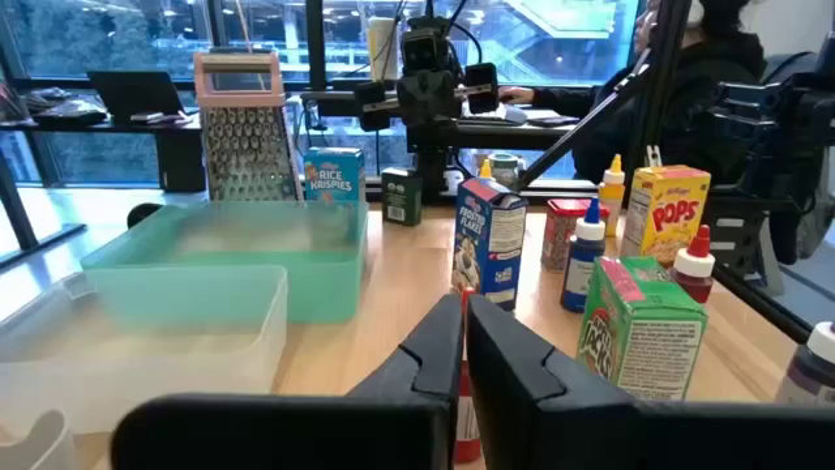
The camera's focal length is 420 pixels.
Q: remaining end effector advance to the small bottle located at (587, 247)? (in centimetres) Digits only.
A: 29
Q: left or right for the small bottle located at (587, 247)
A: right
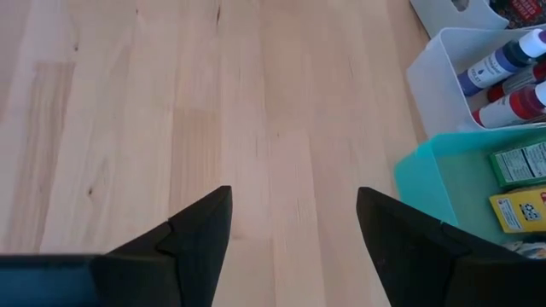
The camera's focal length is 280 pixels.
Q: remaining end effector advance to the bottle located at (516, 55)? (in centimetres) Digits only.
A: 23
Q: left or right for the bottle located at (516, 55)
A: right
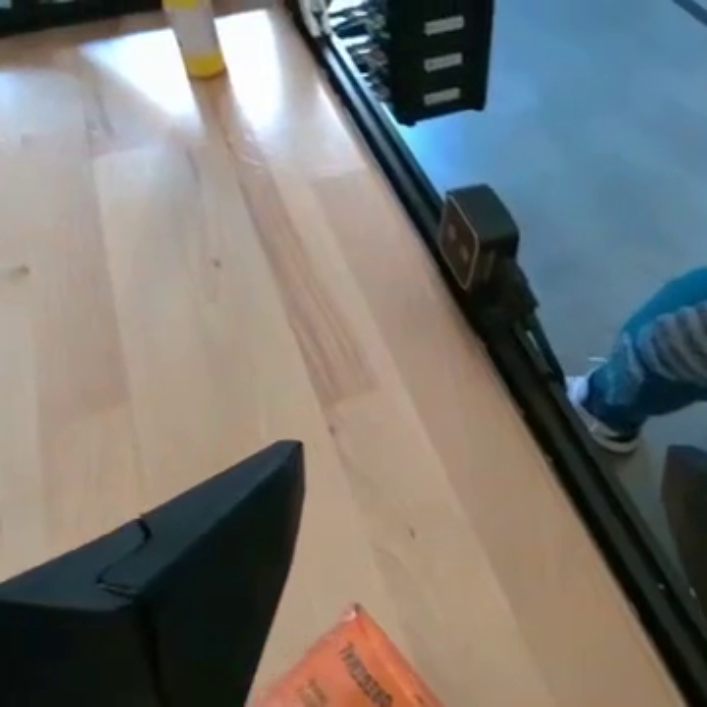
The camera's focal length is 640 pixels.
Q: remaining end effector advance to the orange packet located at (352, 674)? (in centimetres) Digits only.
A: 2
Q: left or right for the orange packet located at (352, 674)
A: left
